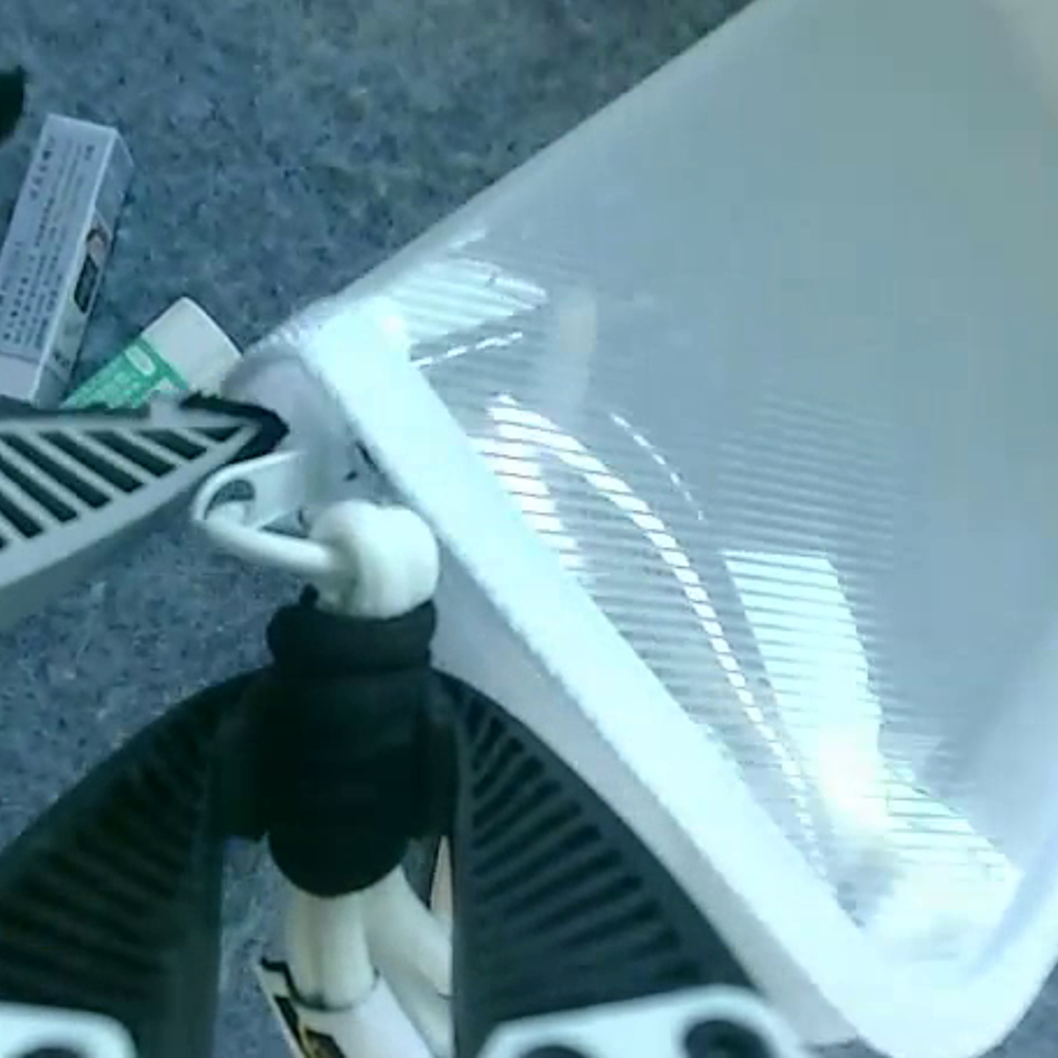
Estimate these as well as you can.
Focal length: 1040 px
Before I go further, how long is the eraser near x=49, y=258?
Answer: 6.1 centimeters.
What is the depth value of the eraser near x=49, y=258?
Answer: 21.5 centimeters.
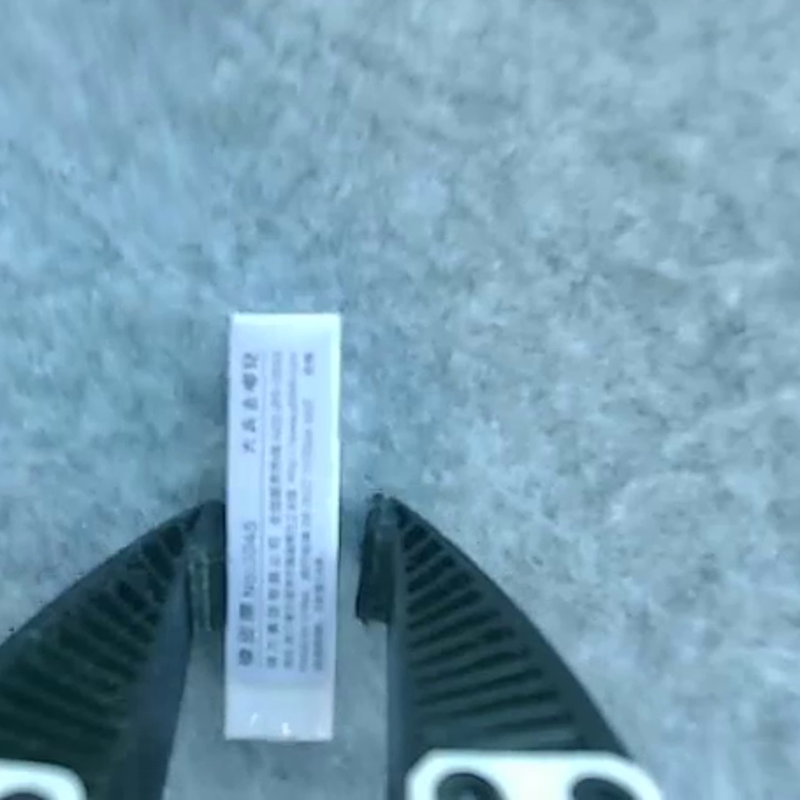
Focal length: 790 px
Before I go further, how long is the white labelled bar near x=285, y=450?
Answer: 6.5 centimeters.
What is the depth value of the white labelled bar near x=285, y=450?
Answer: 11.2 centimeters.
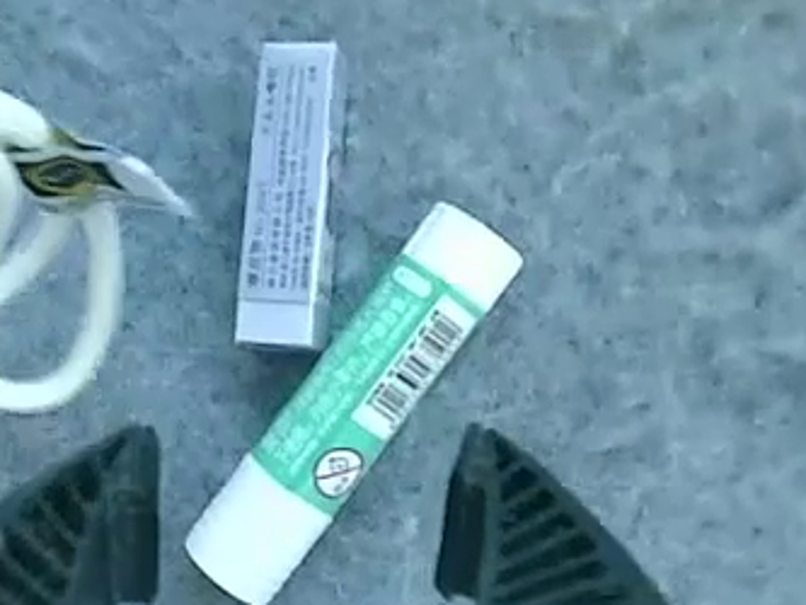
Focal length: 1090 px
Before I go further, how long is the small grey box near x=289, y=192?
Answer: 6.1 centimeters.
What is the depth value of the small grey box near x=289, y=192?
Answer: 21.2 centimeters.
